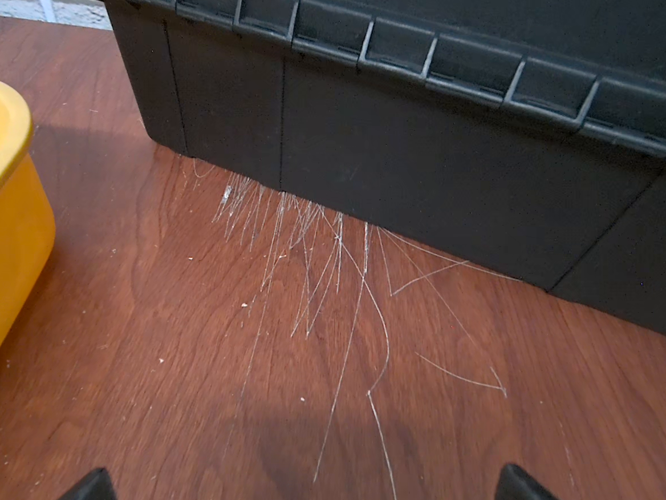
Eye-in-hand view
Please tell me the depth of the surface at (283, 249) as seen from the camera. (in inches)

About 8.5 in.

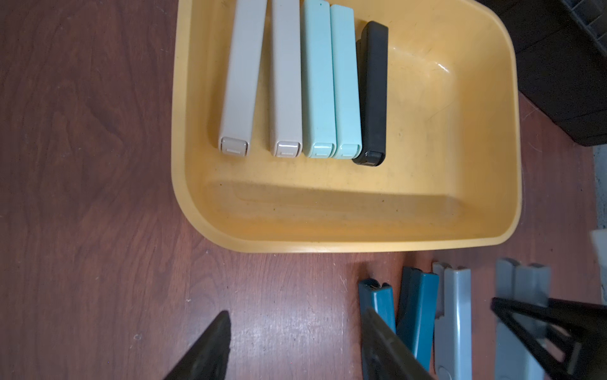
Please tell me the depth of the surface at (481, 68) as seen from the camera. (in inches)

About 10.8 in.

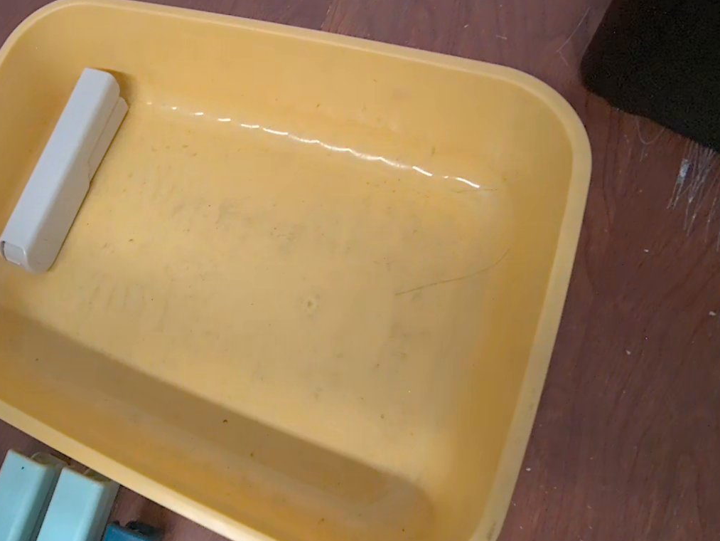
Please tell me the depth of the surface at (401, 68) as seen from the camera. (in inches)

About 11.6 in.

